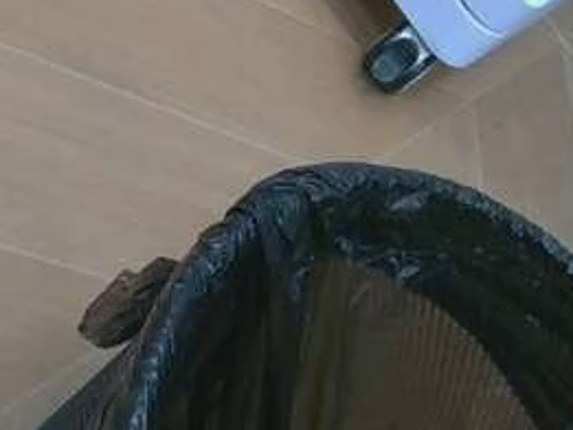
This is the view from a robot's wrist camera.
**Estimate how far from the lens the spot at pixel (82, 55) is. Answer in a sentence.**
I'd say 22.4 inches.

**Estimate how far from the lens the spot at pixel (170, 194) is. Answer in a sentence.**
I'd say 22.1 inches.

**Estimate how far from the lens the spot at pixel (514, 167) is. Answer in a sentence.**
I'd say 31.7 inches.

